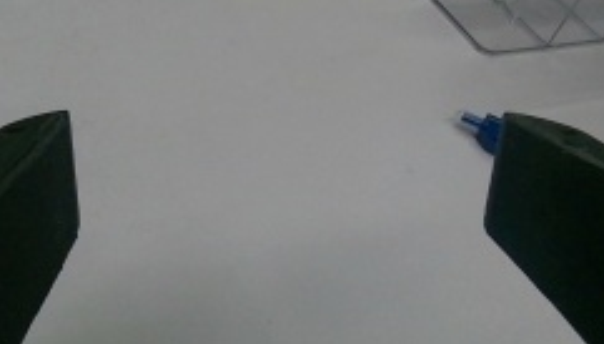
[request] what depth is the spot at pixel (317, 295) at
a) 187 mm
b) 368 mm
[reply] a) 187 mm
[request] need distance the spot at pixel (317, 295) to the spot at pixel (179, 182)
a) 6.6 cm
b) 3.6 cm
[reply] a) 6.6 cm
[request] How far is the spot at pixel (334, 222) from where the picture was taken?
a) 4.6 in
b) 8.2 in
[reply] b) 8.2 in
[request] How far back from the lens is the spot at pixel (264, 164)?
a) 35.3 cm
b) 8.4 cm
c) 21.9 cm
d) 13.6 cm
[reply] c) 21.9 cm
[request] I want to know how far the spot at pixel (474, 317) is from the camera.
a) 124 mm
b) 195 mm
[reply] b) 195 mm
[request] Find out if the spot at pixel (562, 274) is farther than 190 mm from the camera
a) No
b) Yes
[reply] a) No
